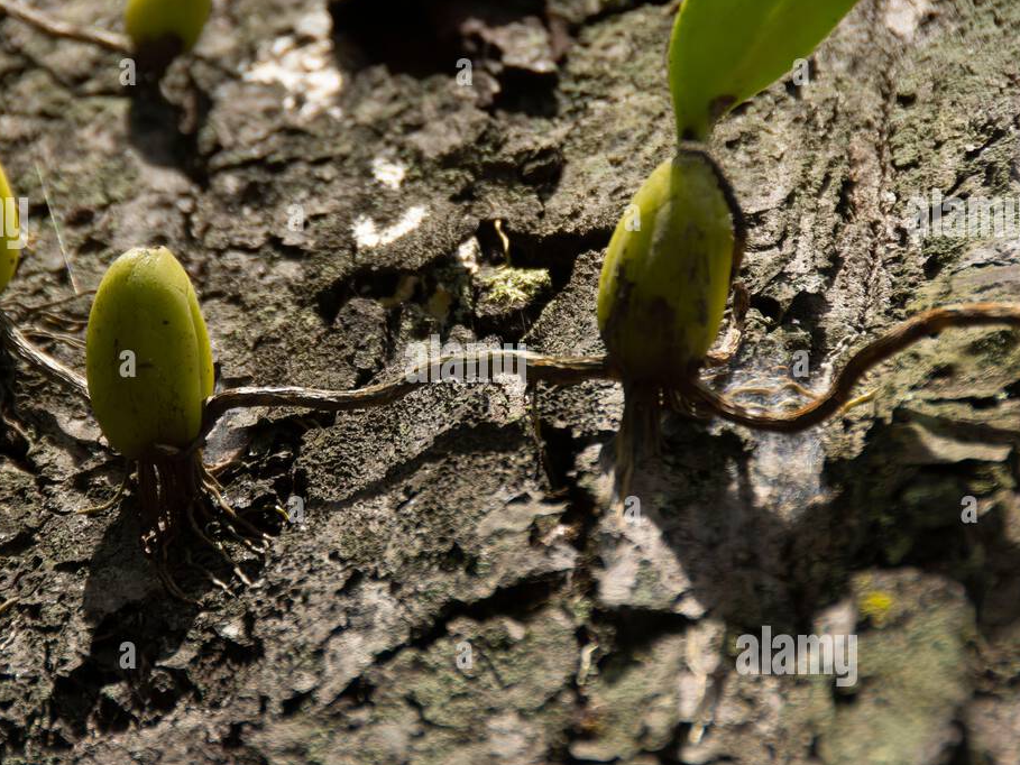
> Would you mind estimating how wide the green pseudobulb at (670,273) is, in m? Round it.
approximately 0.01 metres
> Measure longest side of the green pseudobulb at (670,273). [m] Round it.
approximately 0.02 metres
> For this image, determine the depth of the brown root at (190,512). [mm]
approximately 170 millimetres
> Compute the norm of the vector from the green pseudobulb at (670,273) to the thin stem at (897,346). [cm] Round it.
approximately 2 centimetres
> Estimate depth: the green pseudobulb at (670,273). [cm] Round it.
approximately 16 centimetres
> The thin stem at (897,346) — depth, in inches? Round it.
approximately 6 inches
